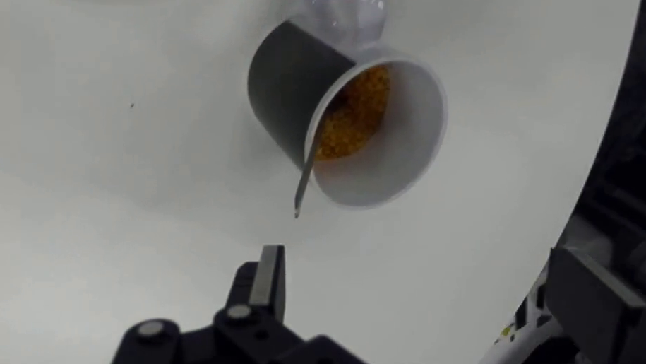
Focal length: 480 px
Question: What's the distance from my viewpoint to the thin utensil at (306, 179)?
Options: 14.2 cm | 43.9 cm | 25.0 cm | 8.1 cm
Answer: 25.0 cm

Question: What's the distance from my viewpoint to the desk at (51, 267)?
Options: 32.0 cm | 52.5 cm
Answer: 32.0 cm

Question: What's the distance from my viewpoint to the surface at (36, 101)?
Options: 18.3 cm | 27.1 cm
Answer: 27.1 cm

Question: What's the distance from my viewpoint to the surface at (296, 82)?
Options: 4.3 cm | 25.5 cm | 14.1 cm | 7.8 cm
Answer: 25.5 cm

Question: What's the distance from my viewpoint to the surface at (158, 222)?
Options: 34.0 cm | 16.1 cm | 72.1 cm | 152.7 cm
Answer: 34.0 cm

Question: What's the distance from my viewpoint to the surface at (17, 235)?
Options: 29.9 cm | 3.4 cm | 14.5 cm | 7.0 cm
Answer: 29.9 cm

